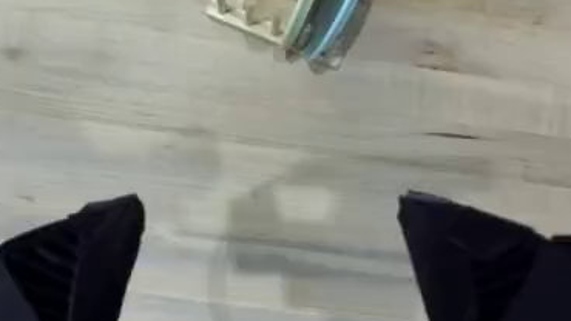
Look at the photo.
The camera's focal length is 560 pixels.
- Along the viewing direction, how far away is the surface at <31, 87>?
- The surface at <31, 87> sits about 50.1cm away.
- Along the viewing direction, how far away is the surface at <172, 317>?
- The surface at <172, 317> sits about 50.1cm away.
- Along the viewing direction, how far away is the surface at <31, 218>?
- The surface at <31, 218> sits about 49.7cm away.
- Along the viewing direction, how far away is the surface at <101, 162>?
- The surface at <101, 162> sits about 50.2cm away.
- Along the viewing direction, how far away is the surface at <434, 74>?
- The surface at <434, 74> sits about 52.4cm away.
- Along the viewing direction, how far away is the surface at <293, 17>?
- The surface at <293, 17> sits about 41.1cm away.
